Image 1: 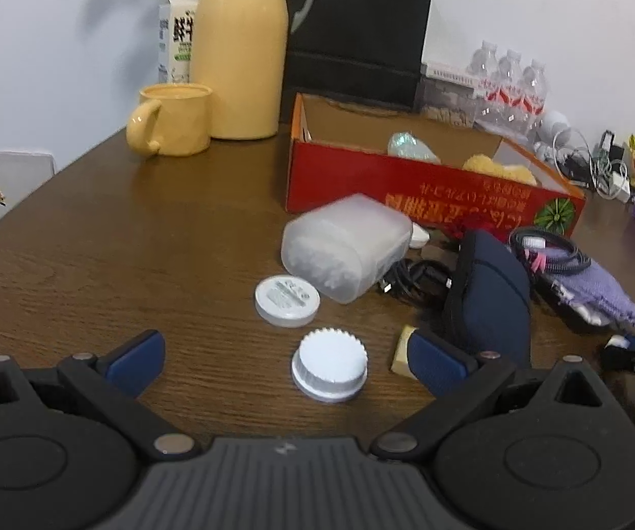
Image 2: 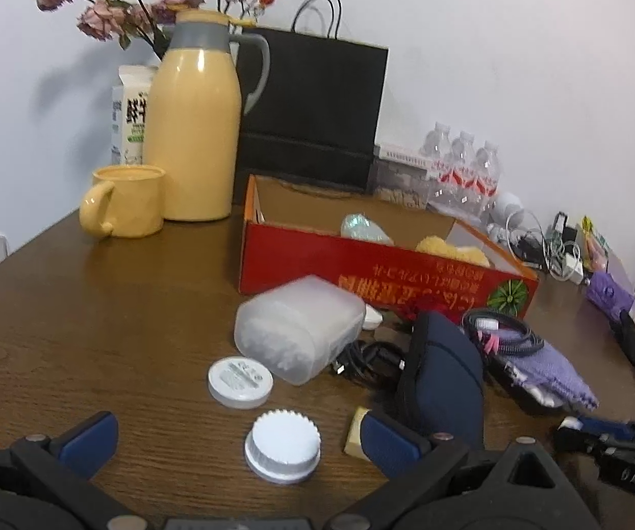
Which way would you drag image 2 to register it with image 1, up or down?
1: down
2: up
2
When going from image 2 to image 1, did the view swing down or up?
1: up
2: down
2
